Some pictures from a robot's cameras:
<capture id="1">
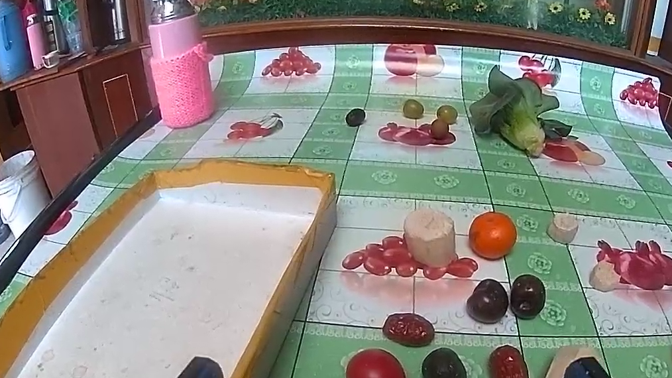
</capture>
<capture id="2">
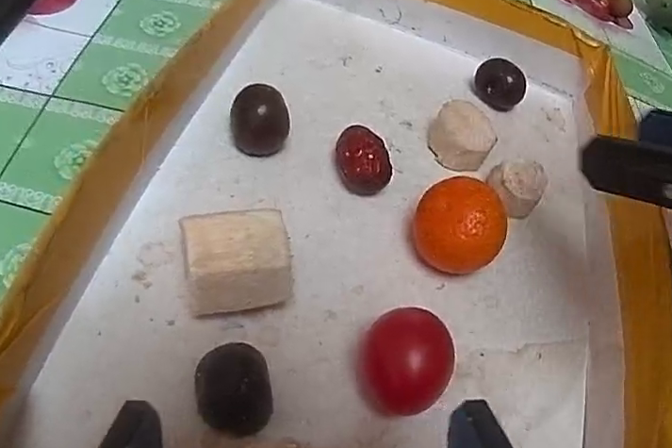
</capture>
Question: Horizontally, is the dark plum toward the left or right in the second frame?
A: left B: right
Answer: A

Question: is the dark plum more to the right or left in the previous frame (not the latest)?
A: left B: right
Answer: B

